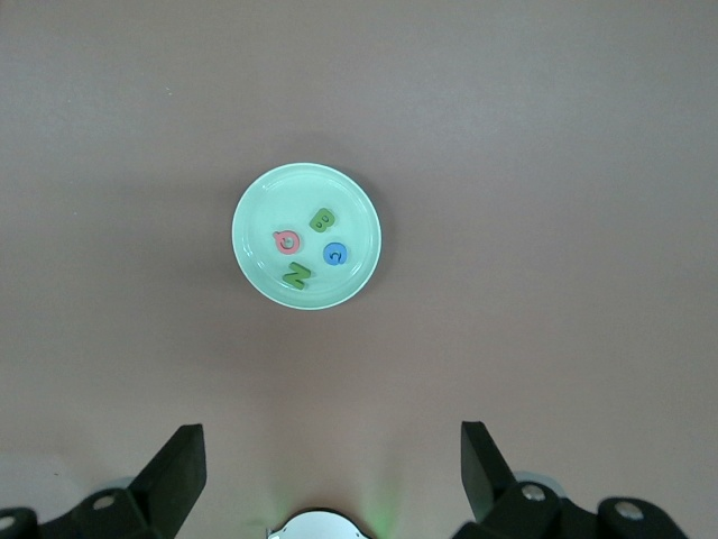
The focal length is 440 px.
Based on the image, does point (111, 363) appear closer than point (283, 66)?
No

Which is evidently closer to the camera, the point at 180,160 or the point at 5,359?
the point at 180,160

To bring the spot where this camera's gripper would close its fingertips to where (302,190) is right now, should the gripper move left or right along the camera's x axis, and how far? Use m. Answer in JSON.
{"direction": "left", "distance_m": 0.068}

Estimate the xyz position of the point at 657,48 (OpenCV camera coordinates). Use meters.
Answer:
(0.354, -0.266, 0.514)

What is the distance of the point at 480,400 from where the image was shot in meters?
0.658

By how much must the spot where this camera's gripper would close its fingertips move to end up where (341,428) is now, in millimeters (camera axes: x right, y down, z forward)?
(-21, 188, 520)

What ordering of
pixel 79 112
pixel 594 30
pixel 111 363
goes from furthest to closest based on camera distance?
pixel 111 363, pixel 79 112, pixel 594 30

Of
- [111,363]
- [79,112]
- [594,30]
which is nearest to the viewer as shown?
[594,30]

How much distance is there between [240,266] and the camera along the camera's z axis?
0.585 metres

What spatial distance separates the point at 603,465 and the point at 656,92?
549 mm

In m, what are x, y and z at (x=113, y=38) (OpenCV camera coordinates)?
(-0.311, -0.292, 0.540)

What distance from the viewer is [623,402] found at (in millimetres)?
648

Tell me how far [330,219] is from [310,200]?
37 millimetres

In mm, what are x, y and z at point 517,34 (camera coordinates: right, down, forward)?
(188, -285, 517)

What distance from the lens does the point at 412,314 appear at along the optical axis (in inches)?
24.58

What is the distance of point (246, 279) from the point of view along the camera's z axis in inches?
24.43

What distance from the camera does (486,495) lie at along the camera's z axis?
4.60 inches

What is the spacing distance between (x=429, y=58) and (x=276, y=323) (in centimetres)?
41.1

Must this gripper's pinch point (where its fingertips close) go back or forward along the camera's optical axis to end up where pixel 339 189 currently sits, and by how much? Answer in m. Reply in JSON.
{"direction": "forward", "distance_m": 0.411}

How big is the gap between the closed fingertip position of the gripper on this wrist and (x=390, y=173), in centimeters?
45.1

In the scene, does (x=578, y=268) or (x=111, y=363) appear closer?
(x=578, y=268)

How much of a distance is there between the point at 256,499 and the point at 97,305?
1.340ft

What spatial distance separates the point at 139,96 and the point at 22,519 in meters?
0.581

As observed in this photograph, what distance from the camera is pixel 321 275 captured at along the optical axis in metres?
0.610

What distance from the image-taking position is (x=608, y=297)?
603 millimetres

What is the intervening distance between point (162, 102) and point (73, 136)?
0.134 meters

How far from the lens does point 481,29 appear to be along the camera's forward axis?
518 mm
